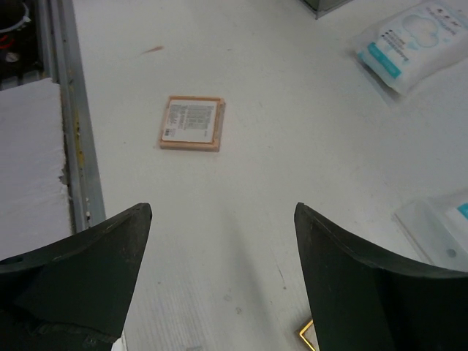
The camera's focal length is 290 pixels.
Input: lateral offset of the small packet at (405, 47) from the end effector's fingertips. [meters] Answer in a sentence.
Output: The lateral shift required before the jaws line up with the small packet at (405, 47) is 0.203m to the right.
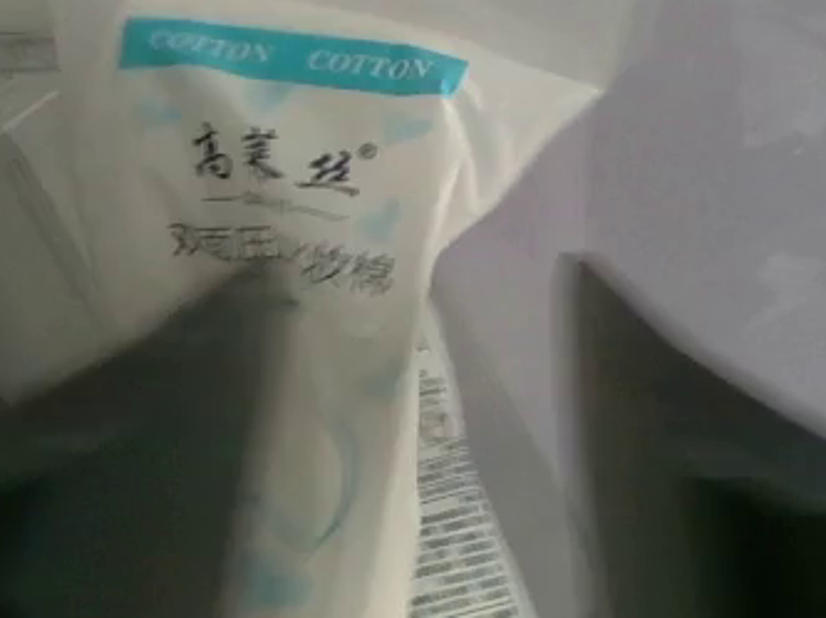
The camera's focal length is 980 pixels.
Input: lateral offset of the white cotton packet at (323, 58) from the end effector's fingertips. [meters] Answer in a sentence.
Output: The lateral shift required before the jaws line up with the white cotton packet at (323, 58) is 0.013m to the left.
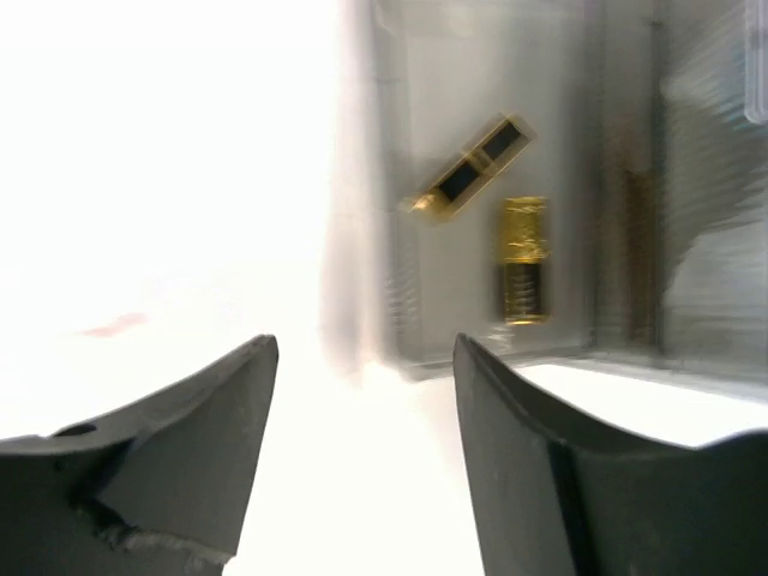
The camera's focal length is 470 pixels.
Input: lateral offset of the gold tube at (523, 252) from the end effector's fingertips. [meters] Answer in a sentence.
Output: The lateral shift required before the jaws line up with the gold tube at (523, 252) is 0.099m to the right.
